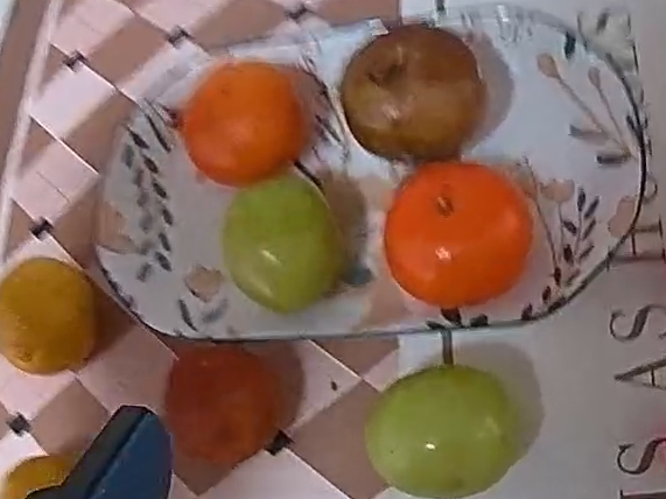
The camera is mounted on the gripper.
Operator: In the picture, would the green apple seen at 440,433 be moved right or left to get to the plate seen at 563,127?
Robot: right
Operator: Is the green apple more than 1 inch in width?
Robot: yep
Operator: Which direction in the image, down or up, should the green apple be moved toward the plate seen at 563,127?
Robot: up
